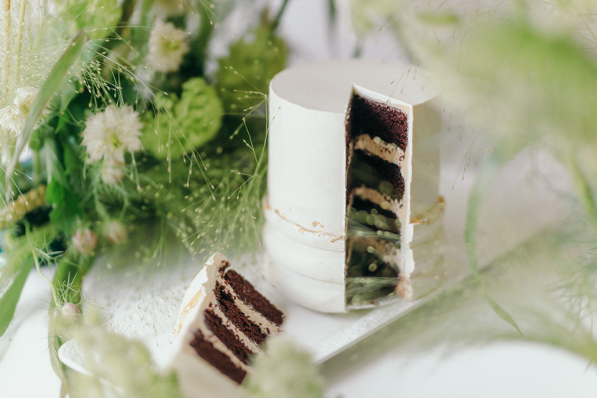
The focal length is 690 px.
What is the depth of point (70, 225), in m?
0.548
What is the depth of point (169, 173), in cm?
57.3
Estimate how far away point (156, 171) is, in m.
0.583
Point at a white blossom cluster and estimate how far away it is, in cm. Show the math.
Position in the image: (112, 139)
Endpoints: (104, 182), (118, 107)
Size in the image = sqrt((118 - 104)^2 + (182 - 107)^2) = 76 px
True size ≈ 5.9 cm
Distance = focal length * true size / size in the image = 690 * 5.9 / 76 = 53.6 cm
